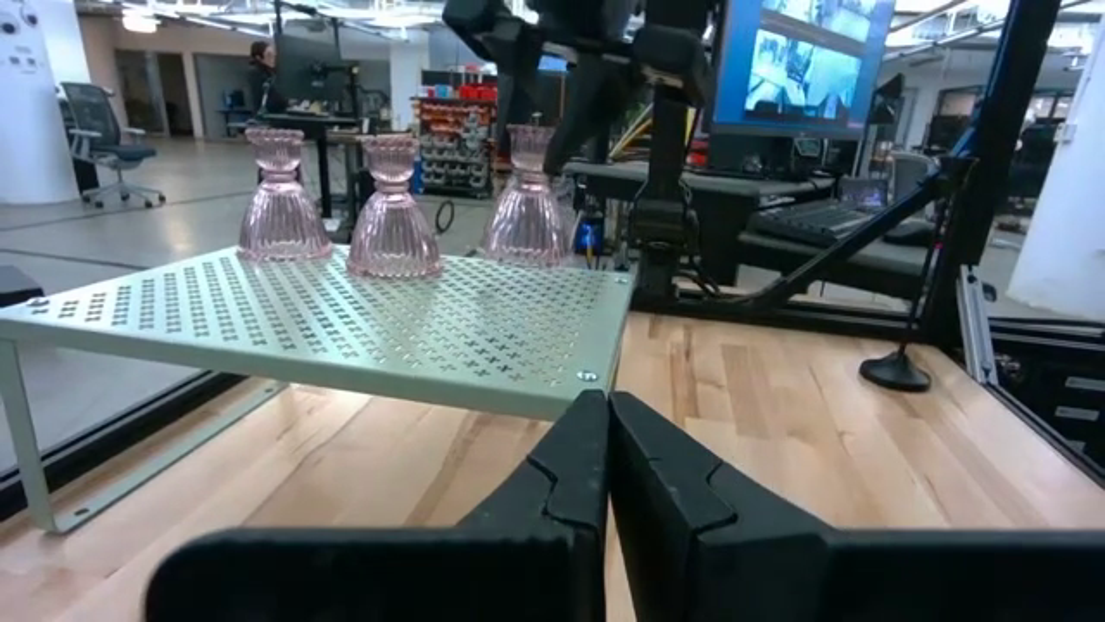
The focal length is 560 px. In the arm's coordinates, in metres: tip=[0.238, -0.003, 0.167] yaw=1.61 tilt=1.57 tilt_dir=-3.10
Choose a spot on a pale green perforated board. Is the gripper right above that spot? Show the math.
Pale green perforated board: pixel (346, 320)
Going straight down, the gripper lands at: (591, 616)
Gap right in the image: about -0.118 m
Gap up in the image: about 0.177 m
Image right, in the arm's axes = (cos(yaw), sin(yaw)) = (cos(1.61), sin(1.61)) = (-0.039, 0.999)
Image up, in the arm's axes = (-sin(yaw), cos(yaw)) = (-0.999, -0.039)
Move = gap right * image right + gap up * image up = -0.118 * (-0.039, 0.999) + 0.177 * (-0.999, -0.039) = (-0.172, -0.125) m
New position = tip + move = (0.238, -0.003) + (-0.172, -0.125) = (0.066, -0.128) m
Length of the move = sqrt((-0.172)^2 + (-0.125)^2) = 0.213 m
Lined up (within 0.02 m)? 0.213 >= 0.02, so no
